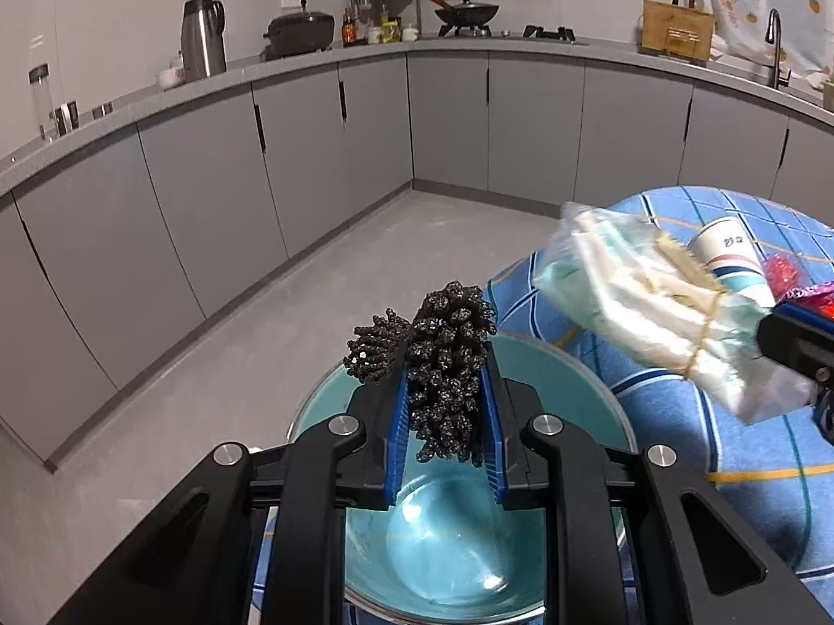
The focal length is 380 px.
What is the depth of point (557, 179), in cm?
156.8
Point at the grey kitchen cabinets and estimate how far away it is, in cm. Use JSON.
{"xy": [442, 120], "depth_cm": 169.4}
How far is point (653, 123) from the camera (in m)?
1.23
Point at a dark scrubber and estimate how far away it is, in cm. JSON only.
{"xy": [442, 379], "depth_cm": 10.5}
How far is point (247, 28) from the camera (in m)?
1.36
